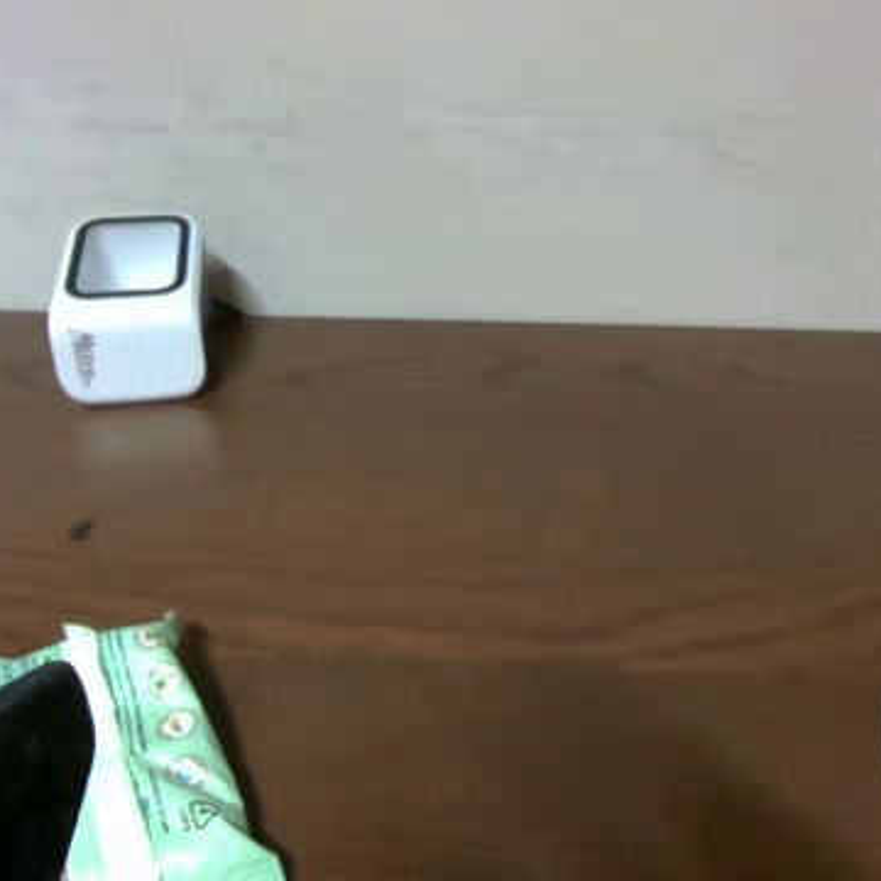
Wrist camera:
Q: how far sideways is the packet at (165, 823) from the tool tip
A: 0.092 meters to the left
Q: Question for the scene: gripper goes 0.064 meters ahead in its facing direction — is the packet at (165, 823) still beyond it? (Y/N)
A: Y
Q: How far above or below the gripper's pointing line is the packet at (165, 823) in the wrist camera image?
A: 0.129 meters down
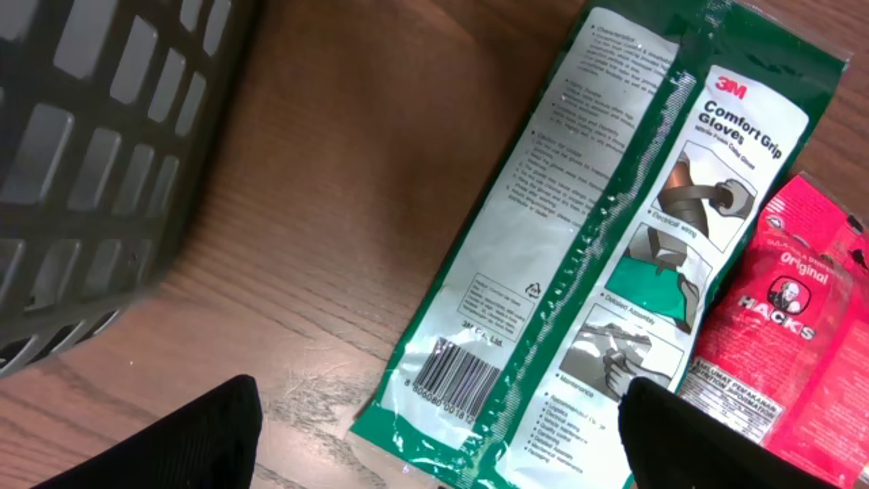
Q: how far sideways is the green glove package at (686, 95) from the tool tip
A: 0.129 meters to the right
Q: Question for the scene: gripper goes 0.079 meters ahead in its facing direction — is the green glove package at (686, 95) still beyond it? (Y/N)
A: Y
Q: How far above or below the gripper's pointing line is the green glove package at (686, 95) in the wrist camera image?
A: 0.044 meters up
